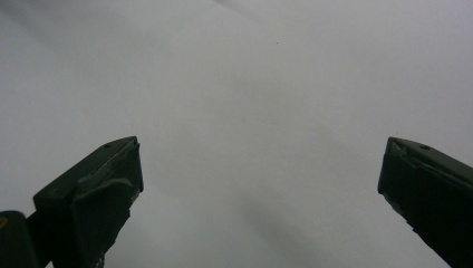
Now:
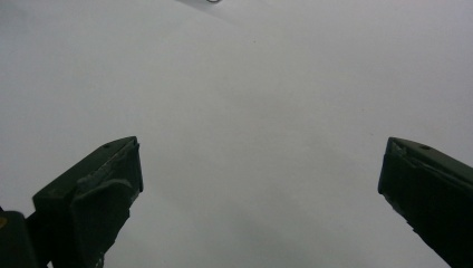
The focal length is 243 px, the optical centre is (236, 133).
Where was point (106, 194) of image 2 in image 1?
on the gripper
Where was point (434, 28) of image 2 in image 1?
out of view
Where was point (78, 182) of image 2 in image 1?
on the gripper
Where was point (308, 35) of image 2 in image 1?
[337, 38]
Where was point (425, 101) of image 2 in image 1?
[468, 126]
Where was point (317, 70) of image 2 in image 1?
[346, 82]
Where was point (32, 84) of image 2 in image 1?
[28, 77]
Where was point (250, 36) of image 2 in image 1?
[272, 36]
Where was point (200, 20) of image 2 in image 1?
[216, 14]
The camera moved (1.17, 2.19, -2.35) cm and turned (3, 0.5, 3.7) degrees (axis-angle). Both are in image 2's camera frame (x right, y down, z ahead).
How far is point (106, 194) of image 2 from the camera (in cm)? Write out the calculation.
Match in image 1: it moves with the camera, so can't triangulate
Depth by eye ≈ 6.8 cm
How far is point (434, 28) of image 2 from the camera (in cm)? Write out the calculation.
Match in image 1: out of view, so can't triangulate
Depth by eye ≈ 27.5 cm
